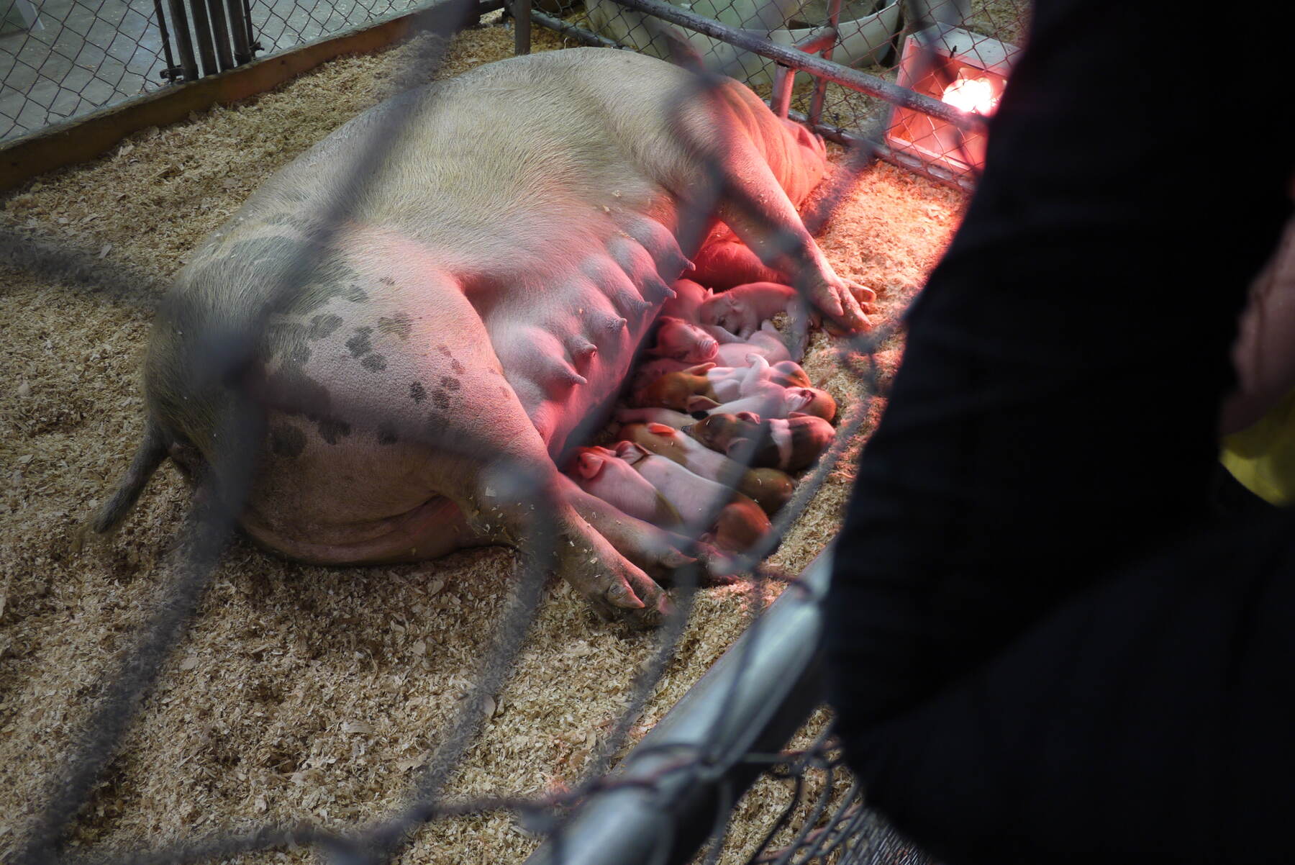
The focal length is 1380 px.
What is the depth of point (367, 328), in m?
2.369
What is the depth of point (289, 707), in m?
2.405
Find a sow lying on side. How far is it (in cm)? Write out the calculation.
Position in the image: (461, 309)
Opposite edges: (93, 526), (783, 122)
Apparent size = √((783 − 93)² + (526 − 122)²) = 800 px
Actual size ≈ 150.0 cm
Distance = focal length × actual size ÷ apparent size = 1380 × 150.0 ÷ 800 = 258.8 cm
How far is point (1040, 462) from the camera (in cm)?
113.3
